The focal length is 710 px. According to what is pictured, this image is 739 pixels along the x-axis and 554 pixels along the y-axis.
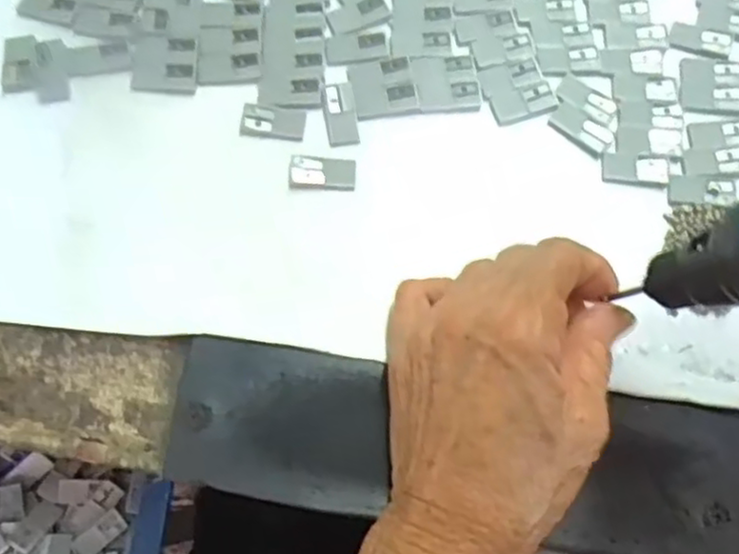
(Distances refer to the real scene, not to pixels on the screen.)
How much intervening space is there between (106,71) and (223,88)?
2.03 inches

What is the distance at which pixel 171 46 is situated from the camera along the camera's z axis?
1.039 ft

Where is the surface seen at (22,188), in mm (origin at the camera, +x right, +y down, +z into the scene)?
(-143, -36, 293)

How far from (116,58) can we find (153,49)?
0.016 meters

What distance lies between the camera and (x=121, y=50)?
1.032 feet

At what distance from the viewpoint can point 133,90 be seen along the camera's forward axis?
0.311 metres

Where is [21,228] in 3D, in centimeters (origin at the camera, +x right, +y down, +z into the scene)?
(-14.0, -1.9, 28.8)

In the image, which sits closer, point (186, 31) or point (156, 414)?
point (156, 414)

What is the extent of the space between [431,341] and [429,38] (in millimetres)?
158

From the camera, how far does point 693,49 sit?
32.8cm

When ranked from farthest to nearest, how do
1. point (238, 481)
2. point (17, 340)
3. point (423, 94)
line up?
point (423, 94)
point (17, 340)
point (238, 481)

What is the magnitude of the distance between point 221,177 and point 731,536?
0.783 ft

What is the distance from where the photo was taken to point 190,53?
317 millimetres

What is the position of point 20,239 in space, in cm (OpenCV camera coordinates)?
(-14.0, -1.5, 28.6)

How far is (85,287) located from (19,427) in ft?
0.188

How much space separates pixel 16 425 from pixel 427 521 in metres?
0.160

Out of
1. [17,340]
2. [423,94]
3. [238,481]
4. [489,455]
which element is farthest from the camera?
[423,94]

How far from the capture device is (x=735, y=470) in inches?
10.25

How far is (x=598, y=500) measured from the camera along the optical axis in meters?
0.258

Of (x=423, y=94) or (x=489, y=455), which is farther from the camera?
(x=423, y=94)

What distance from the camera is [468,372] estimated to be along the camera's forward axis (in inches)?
8.54

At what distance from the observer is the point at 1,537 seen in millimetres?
379

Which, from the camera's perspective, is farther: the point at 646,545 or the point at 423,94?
the point at 423,94
